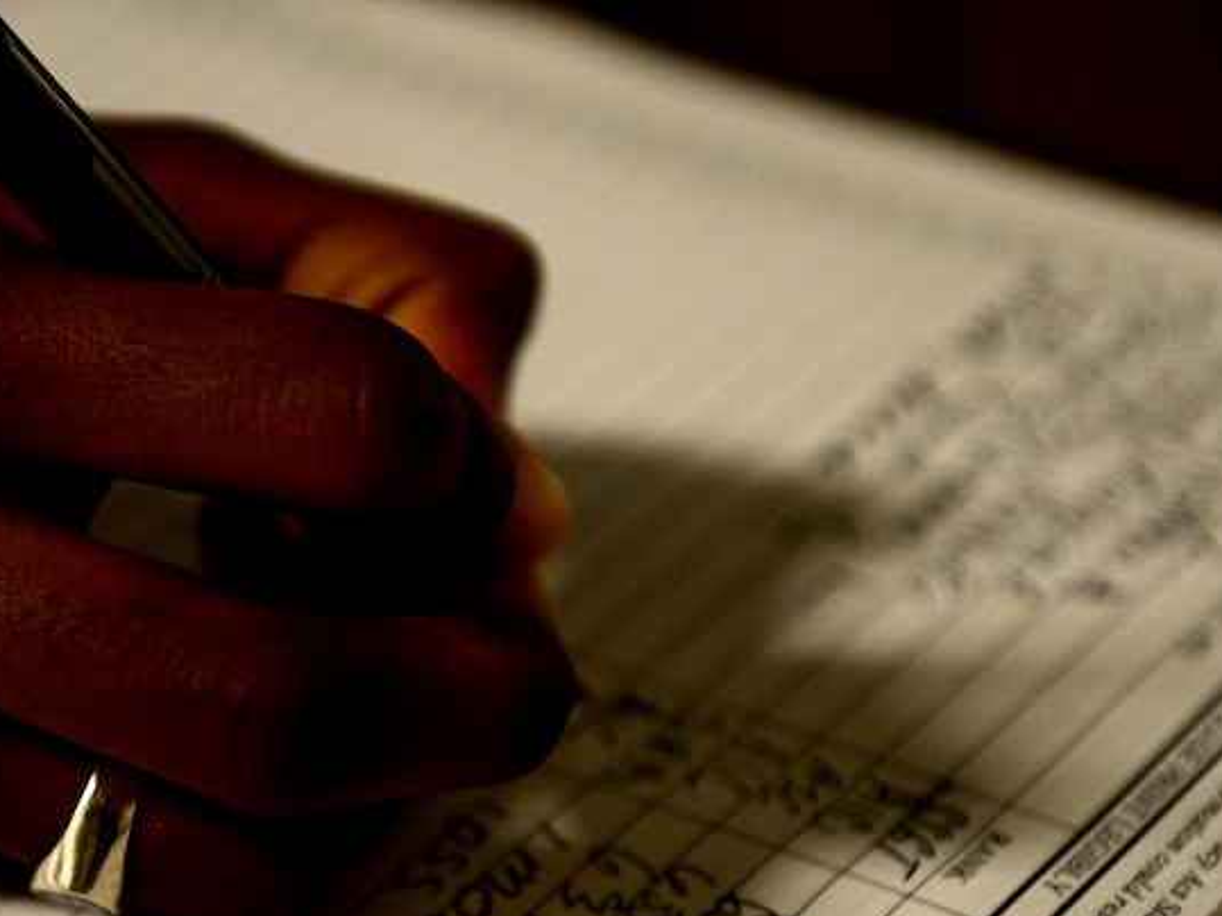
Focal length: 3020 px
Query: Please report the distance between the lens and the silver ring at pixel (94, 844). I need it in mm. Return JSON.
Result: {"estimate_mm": 333}
